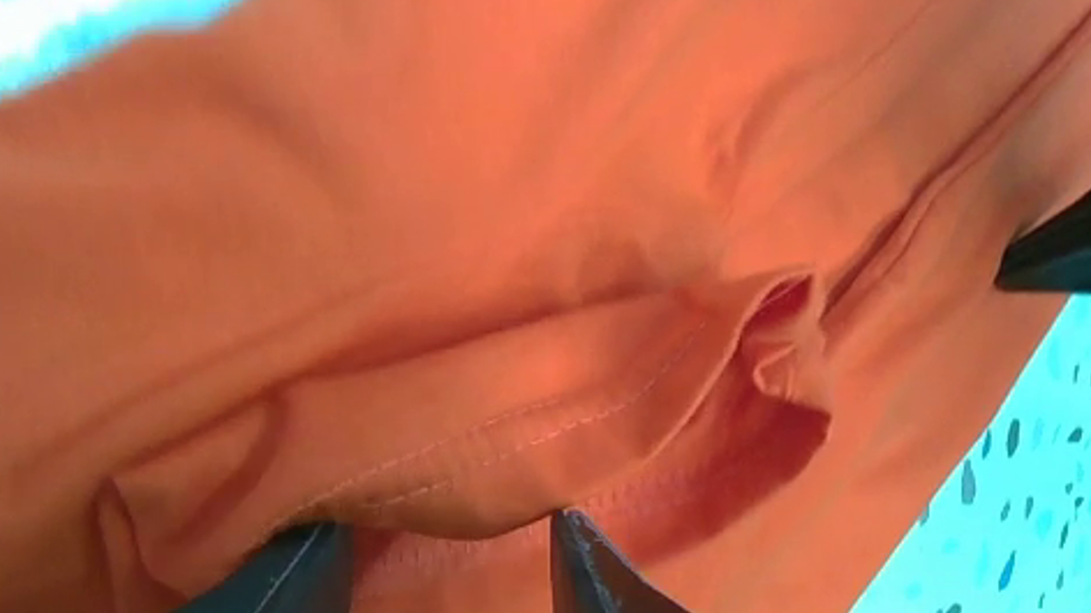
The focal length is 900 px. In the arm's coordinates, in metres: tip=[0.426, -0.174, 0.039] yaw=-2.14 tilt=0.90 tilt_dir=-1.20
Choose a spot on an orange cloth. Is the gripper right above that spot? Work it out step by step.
Orange cloth: at (609, 188)
Going straight down, the gripper lands at: (425, 513)
Gap right in the picture: about 0.059 m
Gap up in the picture: about 0.056 m
Picture right, in the arm's axes = (cos(yaw), sin(yaw)) = (cos(-2.14), sin(-2.14)) = (-0.539, -0.842)
Picture up, in the arm's axes = (-sin(yaw), cos(yaw)) = (0.842, -0.539)
Move = gap right * picture right + gap up * picture up = 0.059 * (-0.539, -0.842) + 0.056 * (0.842, -0.539) = (0.015, -0.080) m
New position = tip + move = (0.426, -0.174) + (0.015, -0.080) = (0.441, -0.254) m
Distance to move = sqrt(0.015^2 + (-0.080)^2) = 0.081 m
Lined up (within 0.02 m)? 0.081 >= 0.02, so no
